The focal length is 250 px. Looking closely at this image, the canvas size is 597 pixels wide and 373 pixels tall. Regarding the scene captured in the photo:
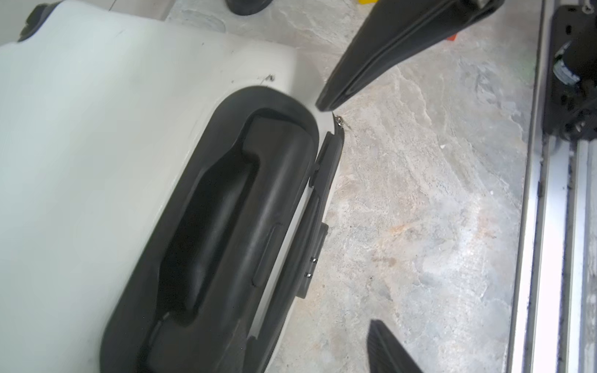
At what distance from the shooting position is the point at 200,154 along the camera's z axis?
14.8 centimetres

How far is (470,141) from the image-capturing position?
1.106 ft

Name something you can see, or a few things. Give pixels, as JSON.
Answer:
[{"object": "black zipper band", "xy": [325, 169]}]

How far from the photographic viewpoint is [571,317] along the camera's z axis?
25.7cm

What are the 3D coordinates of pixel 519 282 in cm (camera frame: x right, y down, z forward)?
(25.8, 10.5, 27.7)

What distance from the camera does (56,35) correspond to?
7.92 inches

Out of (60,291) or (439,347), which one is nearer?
(60,291)

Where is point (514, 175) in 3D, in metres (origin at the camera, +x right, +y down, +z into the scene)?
(0.284, -0.013, 0.312)

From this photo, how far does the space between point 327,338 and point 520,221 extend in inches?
10.83

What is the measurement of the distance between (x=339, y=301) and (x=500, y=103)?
0.348 meters

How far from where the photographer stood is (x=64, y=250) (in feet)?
0.453

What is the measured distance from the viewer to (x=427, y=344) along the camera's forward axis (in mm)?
281

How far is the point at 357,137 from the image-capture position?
0.374m

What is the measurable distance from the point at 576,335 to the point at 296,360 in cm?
30.7

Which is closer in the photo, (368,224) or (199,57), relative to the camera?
(199,57)

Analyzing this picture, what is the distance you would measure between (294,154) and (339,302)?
0.235 meters

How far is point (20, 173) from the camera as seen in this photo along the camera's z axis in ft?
0.525
